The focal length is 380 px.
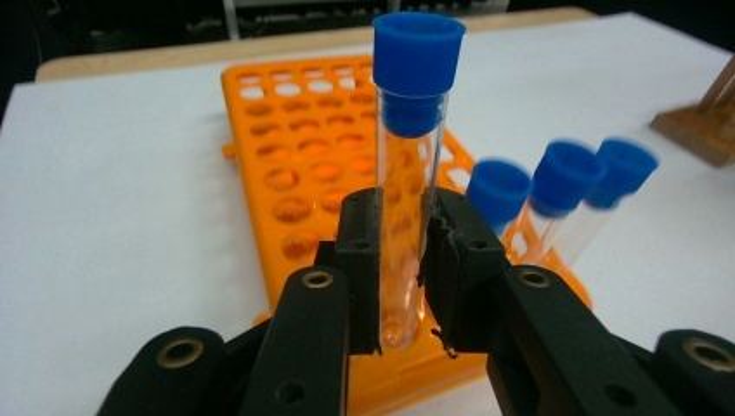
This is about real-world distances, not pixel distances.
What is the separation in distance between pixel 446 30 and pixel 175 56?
44.7cm

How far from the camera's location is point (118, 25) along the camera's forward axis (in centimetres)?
159.0

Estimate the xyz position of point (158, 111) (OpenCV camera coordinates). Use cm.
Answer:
(-17.2, -8.0, 30.8)

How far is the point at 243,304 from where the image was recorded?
0.635 feet

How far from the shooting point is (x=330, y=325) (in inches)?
2.41

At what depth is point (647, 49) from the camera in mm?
500

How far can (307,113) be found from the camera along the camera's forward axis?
0.237 m

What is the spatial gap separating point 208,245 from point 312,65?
0.155 m

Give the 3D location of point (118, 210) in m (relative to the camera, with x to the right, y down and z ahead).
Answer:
(-0.154, 0.001, 0.231)

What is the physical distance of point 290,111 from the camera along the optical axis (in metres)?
0.245

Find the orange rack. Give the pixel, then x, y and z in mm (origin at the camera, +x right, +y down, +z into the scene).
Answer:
(295, 163), at (-38, -24, 200)

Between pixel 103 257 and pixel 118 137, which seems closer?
pixel 103 257

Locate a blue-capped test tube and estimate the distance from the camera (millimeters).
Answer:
[411,174], 72 millimeters

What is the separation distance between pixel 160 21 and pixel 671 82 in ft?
5.513

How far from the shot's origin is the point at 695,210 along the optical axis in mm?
273

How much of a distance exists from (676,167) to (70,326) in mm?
429

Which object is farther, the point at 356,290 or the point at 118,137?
the point at 118,137

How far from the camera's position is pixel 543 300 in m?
0.065

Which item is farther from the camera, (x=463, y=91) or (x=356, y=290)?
(x=463, y=91)
